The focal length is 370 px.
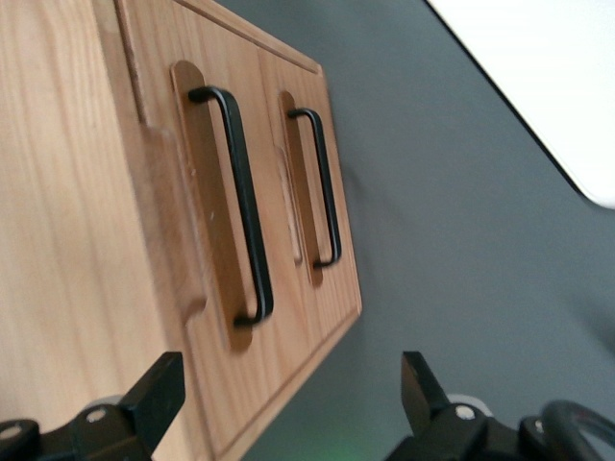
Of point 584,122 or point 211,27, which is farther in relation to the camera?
point 584,122

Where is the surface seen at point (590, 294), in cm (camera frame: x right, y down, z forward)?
(30.2, 6.9, 39.8)

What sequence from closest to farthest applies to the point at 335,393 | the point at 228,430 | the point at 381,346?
the point at 228,430 < the point at 381,346 < the point at 335,393

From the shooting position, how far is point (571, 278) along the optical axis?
40.4cm

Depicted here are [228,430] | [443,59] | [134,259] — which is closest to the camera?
[134,259]

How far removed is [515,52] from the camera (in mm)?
391

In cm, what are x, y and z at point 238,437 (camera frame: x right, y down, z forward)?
(-4.9, 13.8, 24.5)

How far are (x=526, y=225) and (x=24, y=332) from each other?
1.556 ft

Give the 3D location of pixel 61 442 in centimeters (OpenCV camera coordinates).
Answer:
(-6.4, 5.4, 9.3)

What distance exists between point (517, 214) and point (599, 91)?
142 mm

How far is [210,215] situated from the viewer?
0.247 metres

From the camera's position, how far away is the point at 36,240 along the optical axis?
0.744 feet

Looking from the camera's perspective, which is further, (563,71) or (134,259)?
(563,71)

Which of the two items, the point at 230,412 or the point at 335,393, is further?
the point at 335,393

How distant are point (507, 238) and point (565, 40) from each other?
21.1 centimetres

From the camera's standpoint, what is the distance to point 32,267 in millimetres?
232

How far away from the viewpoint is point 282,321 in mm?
315

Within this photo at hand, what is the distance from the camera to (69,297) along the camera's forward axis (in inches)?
8.75

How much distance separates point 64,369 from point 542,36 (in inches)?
20.19

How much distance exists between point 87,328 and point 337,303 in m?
0.275

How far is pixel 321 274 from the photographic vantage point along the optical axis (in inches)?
15.83

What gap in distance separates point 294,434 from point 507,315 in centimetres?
39.2

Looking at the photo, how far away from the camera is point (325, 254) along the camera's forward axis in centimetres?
41.0
